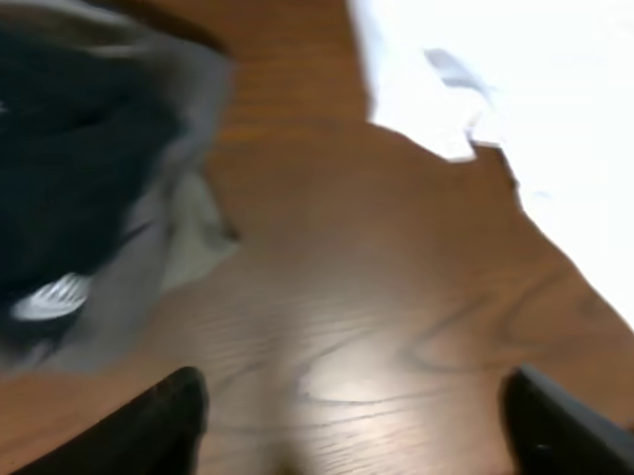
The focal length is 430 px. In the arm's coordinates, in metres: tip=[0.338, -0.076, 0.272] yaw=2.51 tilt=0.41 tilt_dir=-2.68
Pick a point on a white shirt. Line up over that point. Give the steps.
White shirt: pixel (617, 157)
Where the gripper would land: (290, 245)
Gap right in the image ≈ 0.316 m
Gap up in the image ≈ 0.085 m
Image right, in the arm's axes = (cos(yaw), sin(yaw)) = (cos(2.51), sin(2.51)) = (-0.807, 0.590)
Image up, in the arm's axes = (-sin(yaw), cos(yaw)) = (-0.590, -0.807)
Move = gap right × image right + gap up × image up = 0.316 × (-0.807, 0.590) + 0.085 × (-0.590, -0.807) = (-0.305, 0.118) m
New position = tip + move = (0.338, -0.076) + (-0.305, 0.118) = (0.033, 0.042) m
Distance to move = √((-0.305)² + 0.118²) = 0.327 m
Lined up before the move (within 0.02 m)? 0.327 ≥ 0.02, so no
